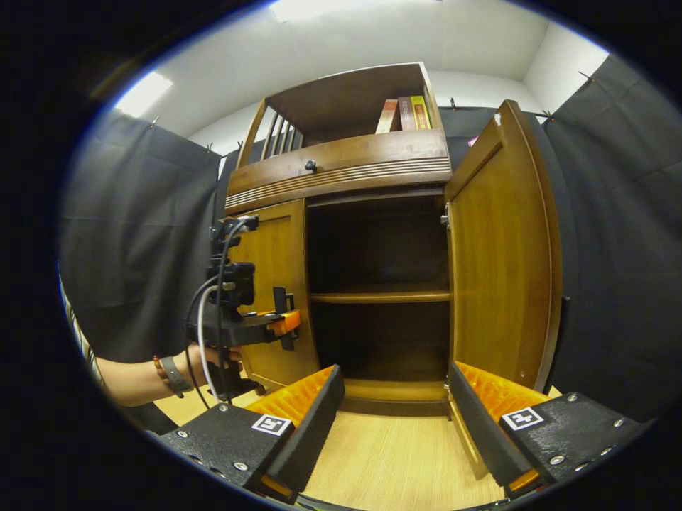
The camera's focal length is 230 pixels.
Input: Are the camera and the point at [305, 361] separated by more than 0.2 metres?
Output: Yes
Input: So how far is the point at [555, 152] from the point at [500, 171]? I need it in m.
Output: 1.128 metres
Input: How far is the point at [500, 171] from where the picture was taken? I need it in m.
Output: 0.151 metres
